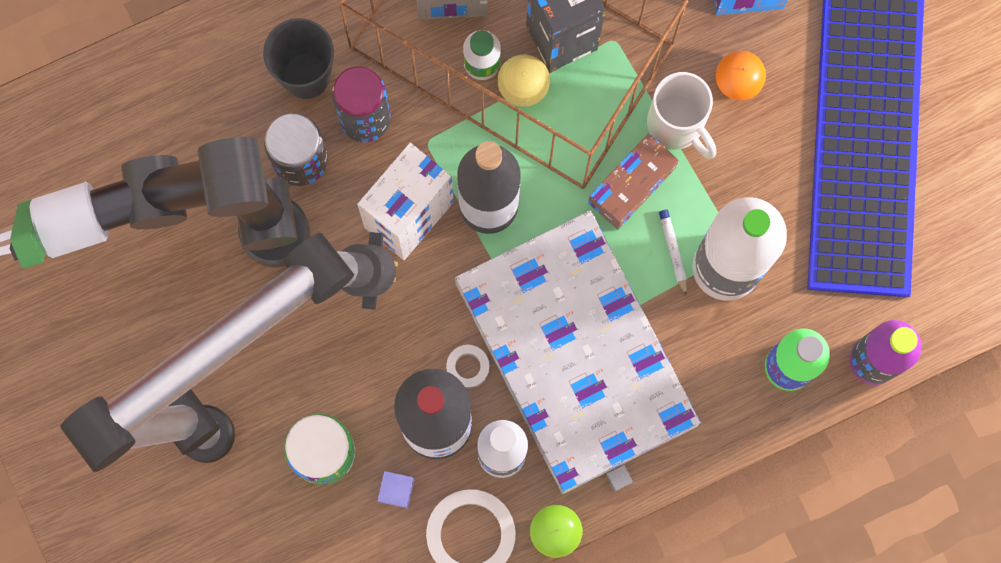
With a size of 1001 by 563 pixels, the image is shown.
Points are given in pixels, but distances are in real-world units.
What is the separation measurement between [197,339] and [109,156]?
1.843 ft

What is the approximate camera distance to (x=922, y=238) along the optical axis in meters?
2.730

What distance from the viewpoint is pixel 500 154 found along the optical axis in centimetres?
243.6

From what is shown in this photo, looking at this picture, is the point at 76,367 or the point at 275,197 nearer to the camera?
the point at 275,197

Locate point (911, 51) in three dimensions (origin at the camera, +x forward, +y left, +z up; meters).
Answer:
(2.751, -0.530, 0.297)

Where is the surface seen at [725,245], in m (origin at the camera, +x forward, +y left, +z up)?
(2.472, -0.261, 0.042)

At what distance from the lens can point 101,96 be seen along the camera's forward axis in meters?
2.753

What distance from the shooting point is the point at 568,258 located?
266.2 centimetres

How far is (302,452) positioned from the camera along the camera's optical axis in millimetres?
2583

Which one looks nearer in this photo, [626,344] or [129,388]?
[129,388]

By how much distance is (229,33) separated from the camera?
276.7 cm

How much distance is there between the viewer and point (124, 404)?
7.236ft

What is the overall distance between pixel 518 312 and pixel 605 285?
114 mm

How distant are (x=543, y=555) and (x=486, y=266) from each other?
36.9 cm

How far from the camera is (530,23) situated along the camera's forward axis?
2722mm

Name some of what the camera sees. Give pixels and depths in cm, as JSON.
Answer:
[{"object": "keyboard", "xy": [866, 147], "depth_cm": 273.1}, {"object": "bottle", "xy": [738, 248], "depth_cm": 245.9}]

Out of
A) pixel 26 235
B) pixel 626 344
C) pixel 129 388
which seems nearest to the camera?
pixel 129 388

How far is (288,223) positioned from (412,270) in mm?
212
